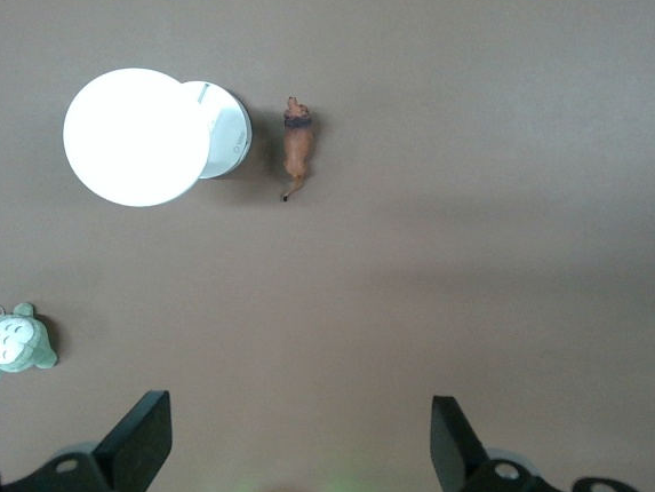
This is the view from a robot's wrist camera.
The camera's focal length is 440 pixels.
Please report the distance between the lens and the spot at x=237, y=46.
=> 56.2 centimeters.
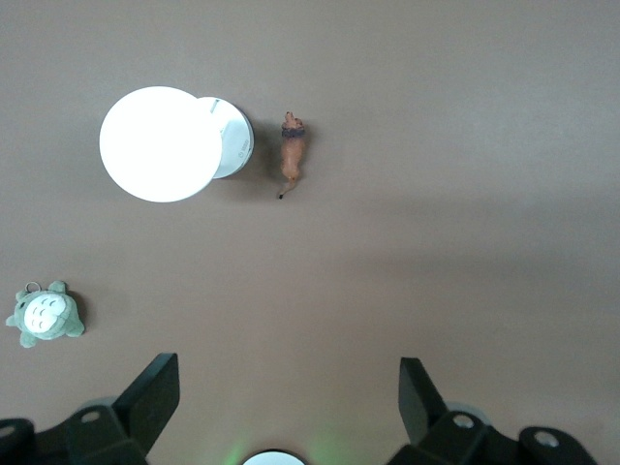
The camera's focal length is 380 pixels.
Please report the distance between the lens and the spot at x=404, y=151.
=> 59.3 centimeters.
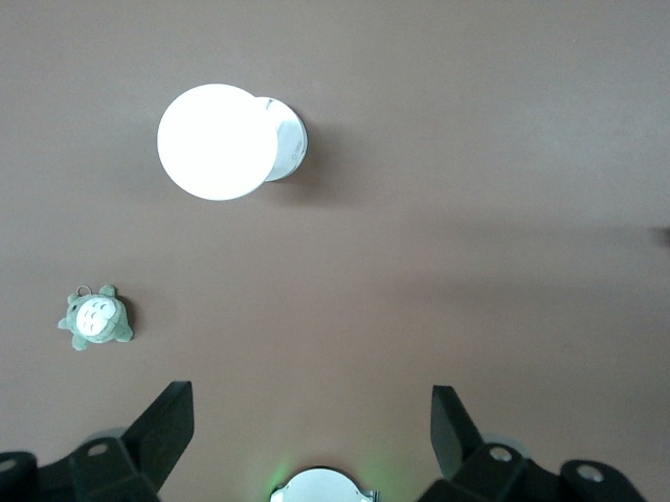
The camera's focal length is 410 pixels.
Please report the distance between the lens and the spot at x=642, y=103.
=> 57.4 centimeters.
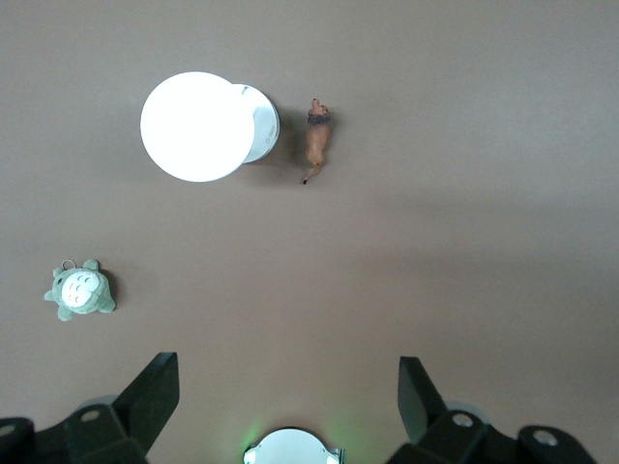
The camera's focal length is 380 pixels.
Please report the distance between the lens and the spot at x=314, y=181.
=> 62.2 centimeters.
